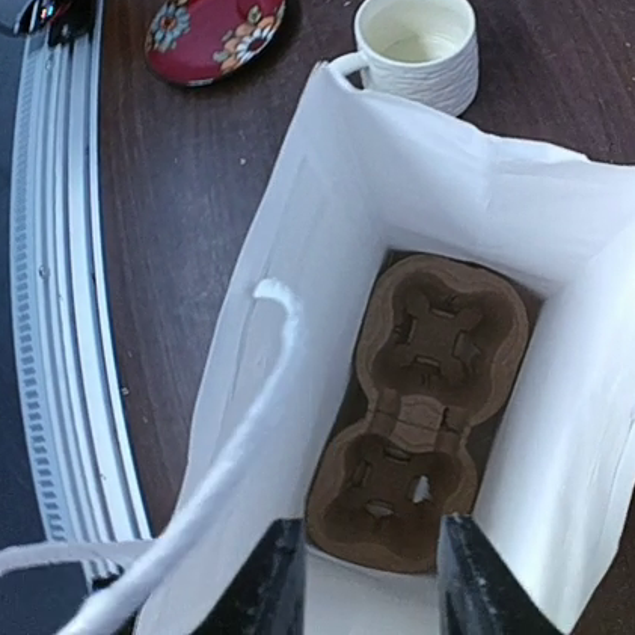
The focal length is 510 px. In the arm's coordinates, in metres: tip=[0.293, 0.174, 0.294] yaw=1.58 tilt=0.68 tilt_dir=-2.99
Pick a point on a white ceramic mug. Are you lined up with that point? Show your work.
White ceramic mug: pixel (415, 38)
Going straight down, the gripper lands at: (414, 442)
Gap right in the picture: about 0.016 m
Gap up in the picture: about 0.327 m
Picture right, in the arm's axes = (cos(yaw), sin(yaw)) = (cos(1.58), sin(1.58)) = (-0.009, 1.000)
Picture up, in the arm's axes = (-sin(yaw), cos(yaw)) = (-1.000, -0.009)
Move = gap right * picture right + gap up * picture up = 0.016 * (-0.009, 1.000) + 0.327 * (-1.000, -0.009) = (-0.327, 0.013) m
Target = tip + move = (0.293, 0.174) + (-0.327, 0.013) = (-0.034, 0.187) m
Length of the move = sqrt((-0.327)^2 + 0.013^2) = 0.327 m
Lined up (within 0.02 m)? 0.327 >= 0.02, so no
